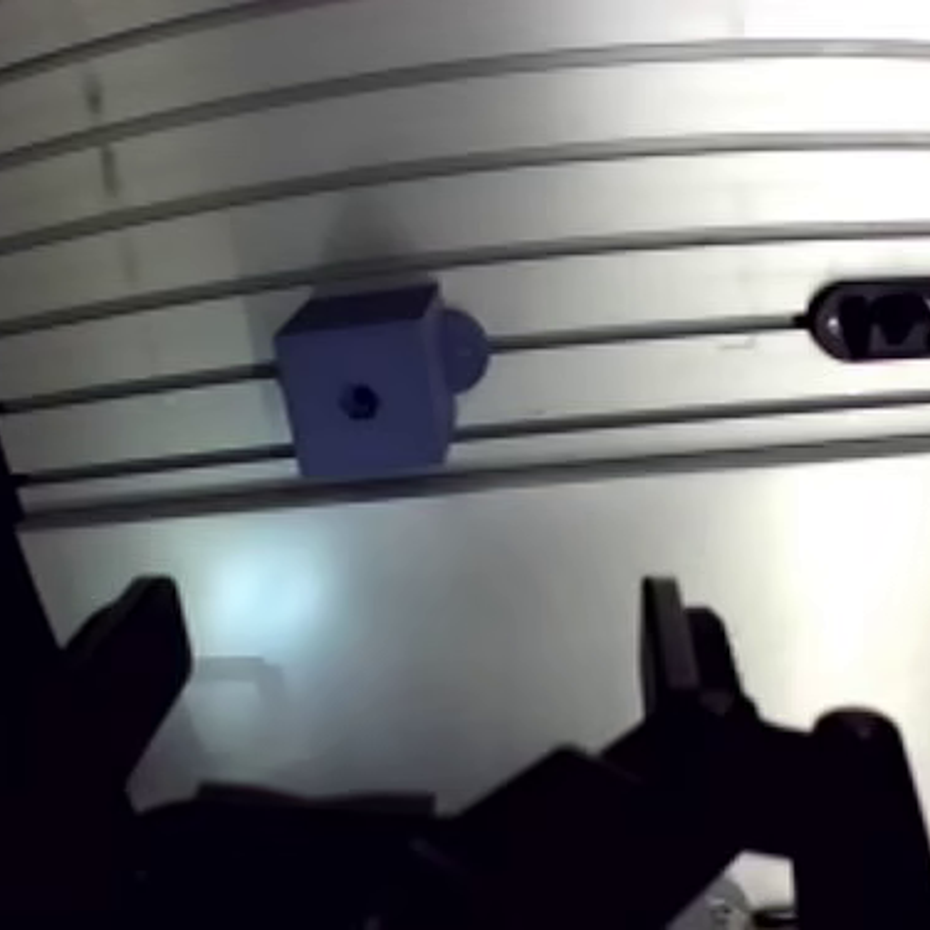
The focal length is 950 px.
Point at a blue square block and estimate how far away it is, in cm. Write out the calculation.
Position in the image: (357, 347)
Endpoints: (286, 394), (445, 374)
Apparent span = √((445 − 286)² + (394 − 374)²) = 160 px
Actual span ≈ 7.9 cm
Distance from the camera = focal length × actual span ÷ apparent span = 950 × 7.9 ÷ 160 = 46.9 cm
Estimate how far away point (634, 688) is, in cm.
60.0
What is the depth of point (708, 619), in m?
0.155
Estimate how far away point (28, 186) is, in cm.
45.9
